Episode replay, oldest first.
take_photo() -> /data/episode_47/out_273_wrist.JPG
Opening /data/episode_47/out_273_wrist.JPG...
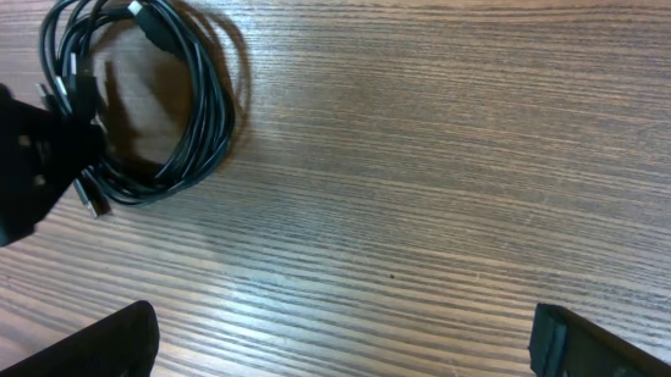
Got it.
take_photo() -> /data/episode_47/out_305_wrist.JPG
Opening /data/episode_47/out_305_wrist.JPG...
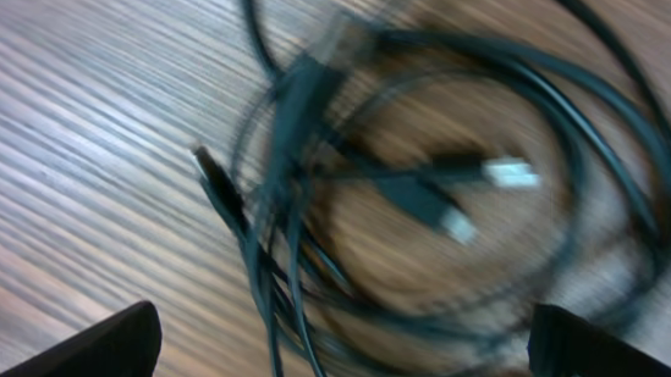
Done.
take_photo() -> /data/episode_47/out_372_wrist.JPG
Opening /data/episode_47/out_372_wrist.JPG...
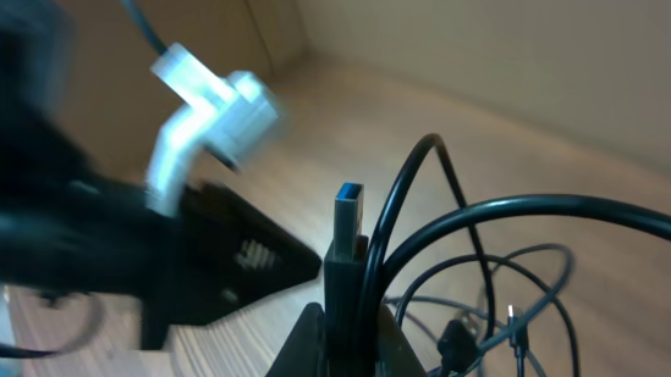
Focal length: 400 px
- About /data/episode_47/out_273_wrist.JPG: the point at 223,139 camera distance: 9.3 inches
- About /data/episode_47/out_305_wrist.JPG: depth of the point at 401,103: 4.7 inches
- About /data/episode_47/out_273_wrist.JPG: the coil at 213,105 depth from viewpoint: 9.2 inches
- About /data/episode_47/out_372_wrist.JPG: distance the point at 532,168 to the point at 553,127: 3.5 inches
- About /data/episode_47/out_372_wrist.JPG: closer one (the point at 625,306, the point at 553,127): The point at 625,306
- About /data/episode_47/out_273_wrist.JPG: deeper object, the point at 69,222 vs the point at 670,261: The point at 69,222
